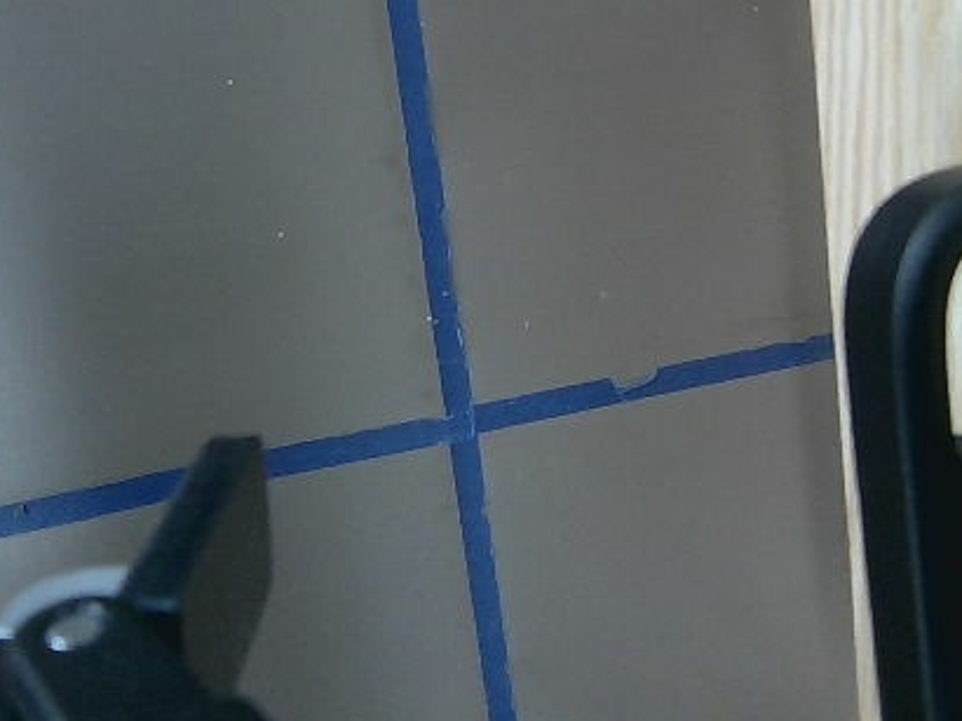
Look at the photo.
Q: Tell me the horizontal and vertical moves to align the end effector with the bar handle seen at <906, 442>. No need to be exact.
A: It needs 4 cm to the right and 1 cm up.
